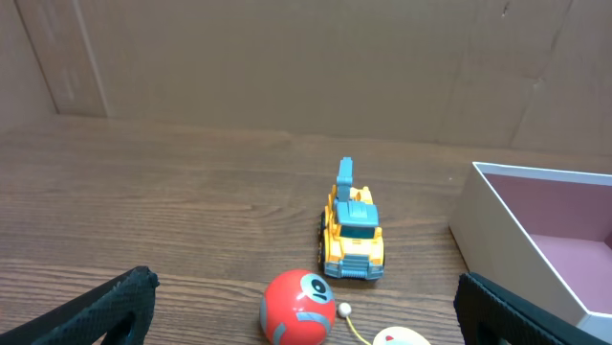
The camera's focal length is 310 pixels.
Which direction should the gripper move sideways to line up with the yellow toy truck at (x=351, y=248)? right
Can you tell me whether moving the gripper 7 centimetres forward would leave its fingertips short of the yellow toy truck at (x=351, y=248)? yes
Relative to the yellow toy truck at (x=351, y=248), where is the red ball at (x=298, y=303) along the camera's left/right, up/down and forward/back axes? 4.7 centimetres to the left, then 2.2 centimetres down, then 6.7 centimetres back
